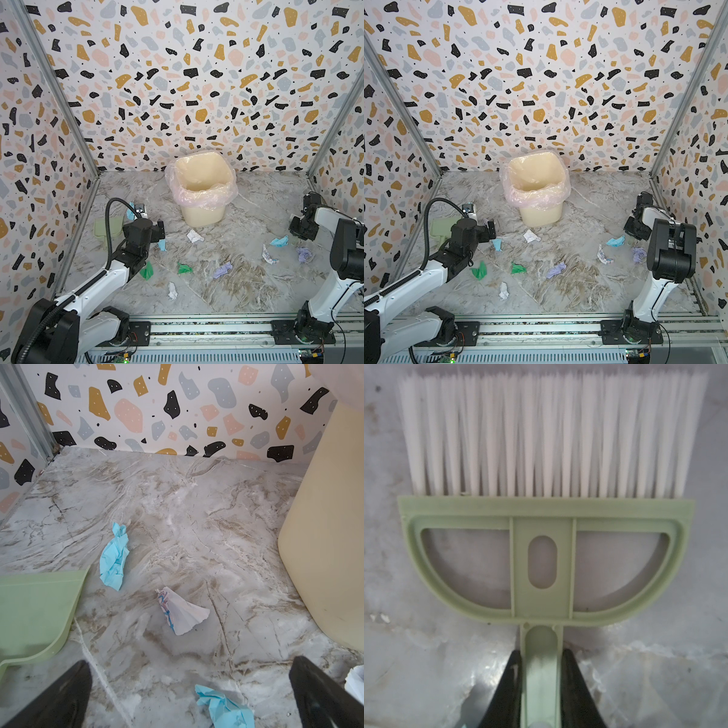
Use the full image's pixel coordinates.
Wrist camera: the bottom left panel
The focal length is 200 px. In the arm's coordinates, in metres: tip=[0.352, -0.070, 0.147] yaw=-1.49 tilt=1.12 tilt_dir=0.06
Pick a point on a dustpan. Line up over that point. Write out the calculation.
Dustpan: pixel (12, 616)
Going straight down, the gripper lands at: (184, 702)
Gap right in the image ~ -0.208 m
Gap up in the image ~ 0.084 m
Image right, in the arm's axes = (cos(yaw), sin(yaw)) = (cos(-1.49), sin(-1.49)) = (0.081, -0.997)
Image up, in the arm's axes = (-sin(yaw), cos(yaw)) = (0.997, 0.081)
Move = gap right * image right + gap up * image up = -0.208 * (0.081, -0.997) + 0.084 * (0.997, 0.081) = (0.067, 0.214) m
Target = tip + move = (0.352, -0.070) + (0.067, 0.214) = (0.419, 0.144) m
Distance to move = sqrt(0.067**2 + 0.214**2) = 0.224 m
Lined up already (within 0.02 m)? 0.224 >= 0.02, so no
